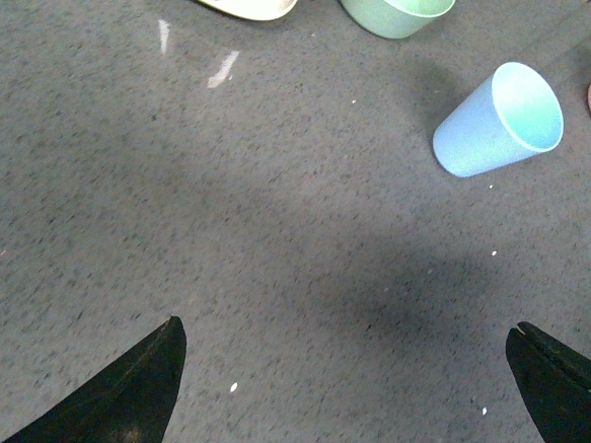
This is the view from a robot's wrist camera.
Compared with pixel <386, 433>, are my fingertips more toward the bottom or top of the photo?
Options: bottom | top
top
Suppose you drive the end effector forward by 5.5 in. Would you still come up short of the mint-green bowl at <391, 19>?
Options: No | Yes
Yes
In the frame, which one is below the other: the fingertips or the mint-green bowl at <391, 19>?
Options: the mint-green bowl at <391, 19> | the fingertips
the fingertips
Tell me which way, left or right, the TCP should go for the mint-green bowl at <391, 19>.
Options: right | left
right
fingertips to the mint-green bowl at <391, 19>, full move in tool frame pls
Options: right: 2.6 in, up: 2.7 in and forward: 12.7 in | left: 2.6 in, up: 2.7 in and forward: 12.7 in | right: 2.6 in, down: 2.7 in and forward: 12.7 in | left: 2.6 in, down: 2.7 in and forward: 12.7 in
right: 2.6 in, up: 2.7 in and forward: 12.7 in
